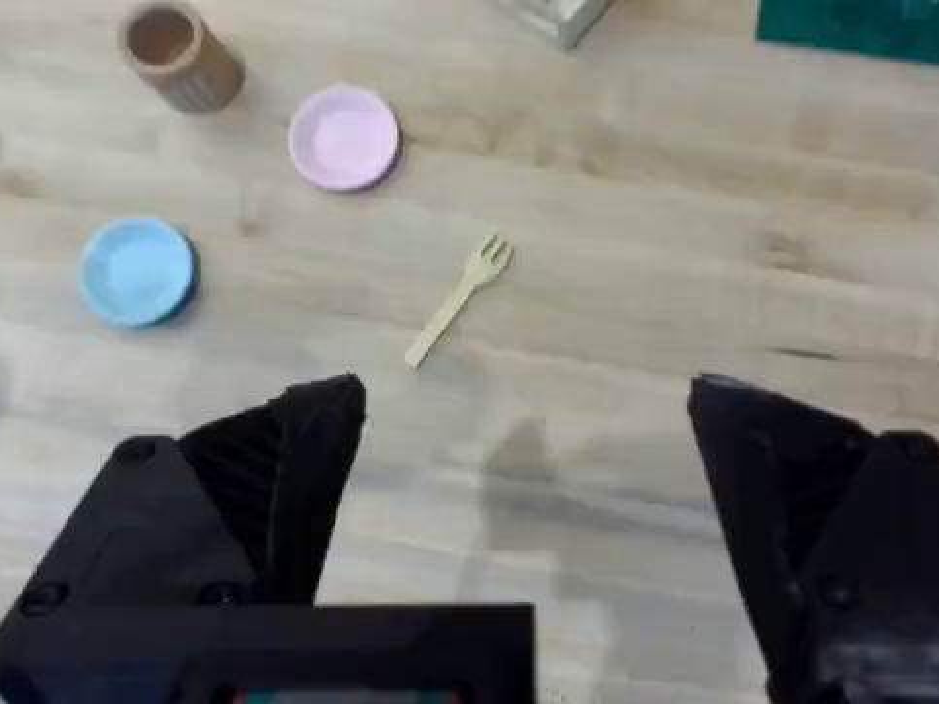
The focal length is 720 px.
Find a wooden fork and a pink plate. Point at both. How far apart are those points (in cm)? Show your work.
Wooden fork: at (458, 302), depth ≈ 50.1 cm
Pink plate: at (343, 137), depth ≈ 52.1 cm
Offset in the image plane ≈ 14.8 cm
Depth offset = 52.1 - 50.1 = 2.0 cm
Total distance = √(offset in the image plane² + depth offset²) = √(14.8² + 2.0²) = 14.9 cm
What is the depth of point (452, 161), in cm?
52.2
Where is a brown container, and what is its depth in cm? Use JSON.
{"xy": [182, 55], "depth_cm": 47.7}
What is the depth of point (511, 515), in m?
0.484
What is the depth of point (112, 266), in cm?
51.0
